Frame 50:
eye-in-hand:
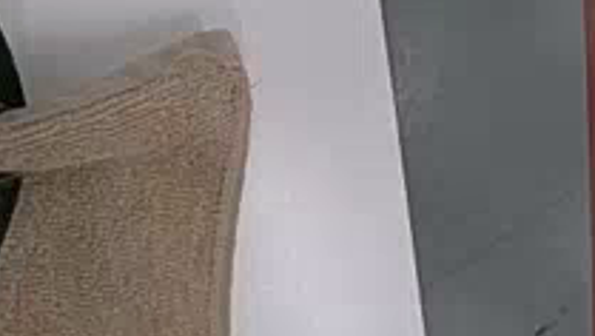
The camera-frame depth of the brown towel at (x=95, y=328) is 0.21 m.
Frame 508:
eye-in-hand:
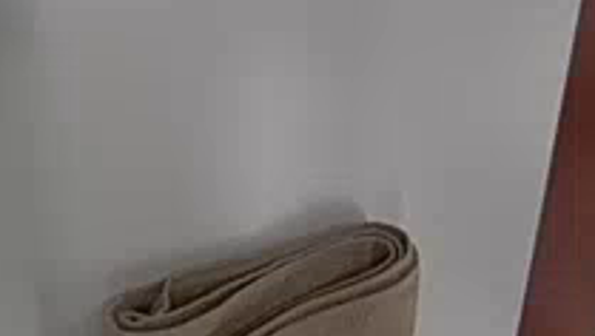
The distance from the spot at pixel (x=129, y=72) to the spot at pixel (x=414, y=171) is 0.23 m.
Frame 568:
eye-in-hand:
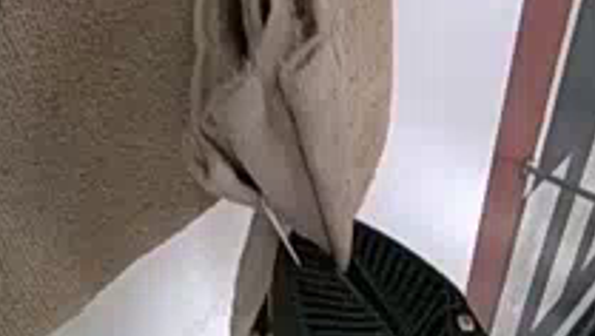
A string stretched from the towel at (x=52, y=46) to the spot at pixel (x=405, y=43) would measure 0.25 m.
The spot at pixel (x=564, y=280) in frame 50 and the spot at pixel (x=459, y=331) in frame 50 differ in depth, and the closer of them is the spot at pixel (x=459, y=331) in frame 50.
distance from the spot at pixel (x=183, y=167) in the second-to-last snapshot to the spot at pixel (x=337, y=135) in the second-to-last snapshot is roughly 0.11 m
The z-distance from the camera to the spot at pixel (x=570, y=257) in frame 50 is 2.04 m.
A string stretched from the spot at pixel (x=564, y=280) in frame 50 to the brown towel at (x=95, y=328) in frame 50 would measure 2.07 m.
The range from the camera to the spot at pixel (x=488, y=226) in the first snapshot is 1.75 m.
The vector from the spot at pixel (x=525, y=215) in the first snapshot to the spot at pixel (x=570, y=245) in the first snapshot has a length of 0.29 m.
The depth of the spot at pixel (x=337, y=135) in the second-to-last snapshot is 0.38 m.
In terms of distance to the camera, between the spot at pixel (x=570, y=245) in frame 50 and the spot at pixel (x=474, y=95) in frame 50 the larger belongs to the spot at pixel (x=570, y=245) in frame 50.
